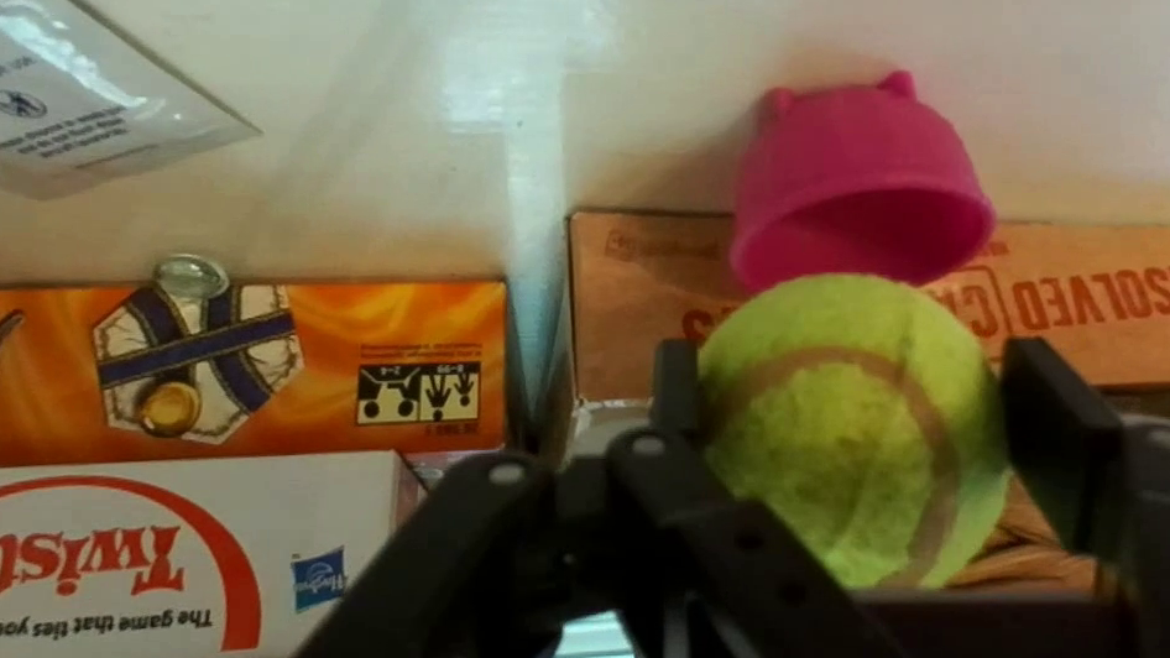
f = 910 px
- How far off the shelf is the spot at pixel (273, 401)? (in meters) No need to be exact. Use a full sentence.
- Measured up from the shelf, the spot at pixel (273, 401) is at 0.04 meters.
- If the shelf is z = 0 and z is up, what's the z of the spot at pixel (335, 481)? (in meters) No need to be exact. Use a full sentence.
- Measured up from the shelf, the spot at pixel (335, 481) is at 0.06 meters.
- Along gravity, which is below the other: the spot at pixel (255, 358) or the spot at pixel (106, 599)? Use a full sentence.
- The one that's lower is the spot at pixel (255, 358).
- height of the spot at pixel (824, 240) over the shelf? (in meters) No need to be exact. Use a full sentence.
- The spot at pixel (824, 240) is 0.02 meters above the shelf.
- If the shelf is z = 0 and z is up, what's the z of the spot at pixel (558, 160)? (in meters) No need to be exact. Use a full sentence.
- The spot at pixel (558, 160) is 0.00 meters above the shelf.
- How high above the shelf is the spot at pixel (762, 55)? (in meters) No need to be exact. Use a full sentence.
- Relative to the shelf, the height of the spot at pixel (762, 55) is 0.00 meters.
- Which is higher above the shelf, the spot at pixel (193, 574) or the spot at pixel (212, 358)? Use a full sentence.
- Of the spot at pixel (193, 574) and the spot at pixel (212, 358), the spot at pixel (193, 574) is higher.
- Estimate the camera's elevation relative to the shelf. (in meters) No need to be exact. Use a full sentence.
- The camera is 0.12 meters above the shelf.
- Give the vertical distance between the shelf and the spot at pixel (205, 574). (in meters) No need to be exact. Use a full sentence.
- Relative to the shelf, the height of the spot at pixel (205, 574) is 0.08 meters.
